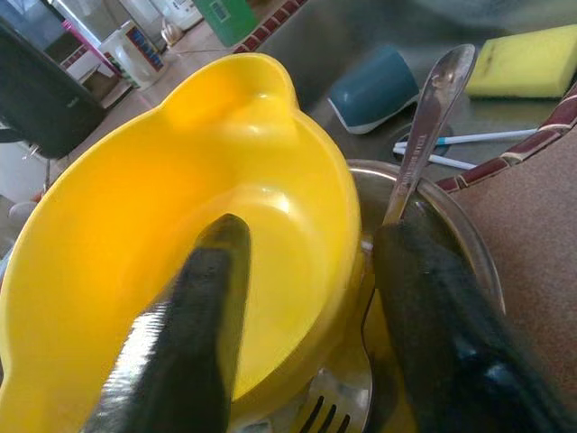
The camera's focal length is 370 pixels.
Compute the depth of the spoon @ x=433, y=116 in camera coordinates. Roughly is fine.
15 cm.
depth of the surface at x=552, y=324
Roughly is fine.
11 cm.
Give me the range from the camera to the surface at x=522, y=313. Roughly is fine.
11 cm.
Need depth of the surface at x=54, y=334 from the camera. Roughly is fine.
13 cm.
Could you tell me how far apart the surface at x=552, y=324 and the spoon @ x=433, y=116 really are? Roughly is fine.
9 cm.
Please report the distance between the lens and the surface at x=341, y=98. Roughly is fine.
44 cm.
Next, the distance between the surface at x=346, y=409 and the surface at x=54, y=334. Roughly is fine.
10 cm.
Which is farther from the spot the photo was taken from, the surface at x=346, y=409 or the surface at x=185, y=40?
The surface at x=185, y=40.
